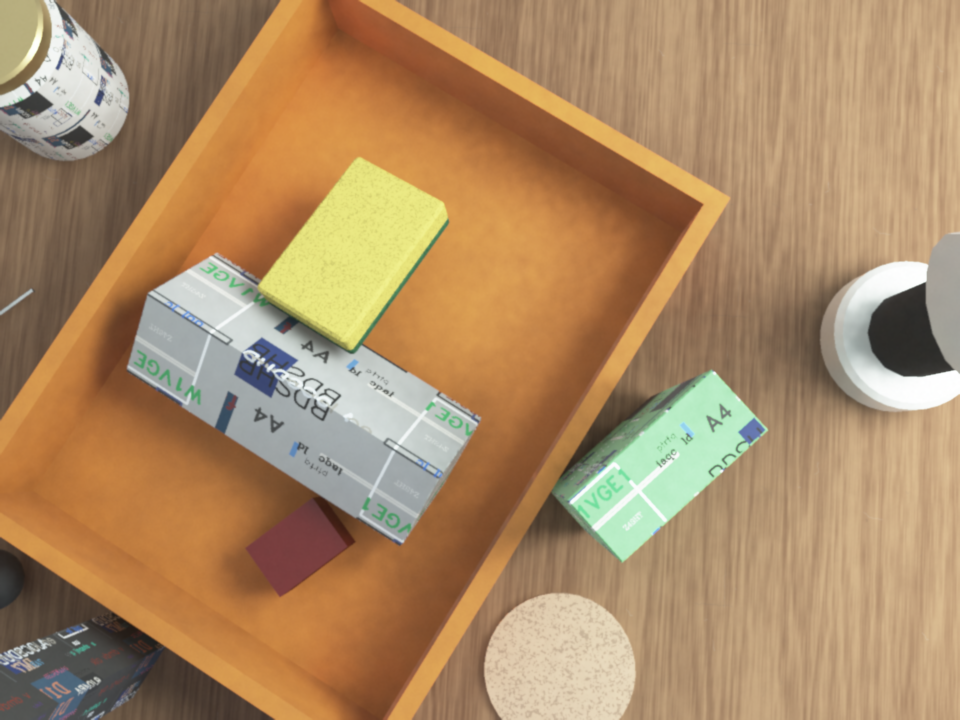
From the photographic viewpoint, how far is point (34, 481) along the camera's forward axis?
24.83 inches

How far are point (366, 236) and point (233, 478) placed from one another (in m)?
0.190

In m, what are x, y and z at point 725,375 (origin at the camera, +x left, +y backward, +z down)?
(-0.164, -0.637, 0.010)

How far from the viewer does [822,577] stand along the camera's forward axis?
0.621 meters

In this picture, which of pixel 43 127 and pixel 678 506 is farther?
pixel 43 127

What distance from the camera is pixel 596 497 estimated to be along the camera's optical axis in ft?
1.450

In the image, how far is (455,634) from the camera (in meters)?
0.550

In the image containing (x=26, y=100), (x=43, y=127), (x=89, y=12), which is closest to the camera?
(x=26, y=100)

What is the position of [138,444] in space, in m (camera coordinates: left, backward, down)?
(0.229, -0.639, 0.057)

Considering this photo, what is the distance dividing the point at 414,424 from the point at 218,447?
0.155 metres

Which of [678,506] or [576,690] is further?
[576,690]

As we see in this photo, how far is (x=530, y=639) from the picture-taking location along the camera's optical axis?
2.027 feet

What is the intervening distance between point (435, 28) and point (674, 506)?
0.331 meters

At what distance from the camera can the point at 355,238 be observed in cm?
57.7

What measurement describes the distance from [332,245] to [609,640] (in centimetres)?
30.7

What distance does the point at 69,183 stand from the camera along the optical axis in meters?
0.662

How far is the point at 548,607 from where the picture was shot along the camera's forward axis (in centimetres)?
62.0
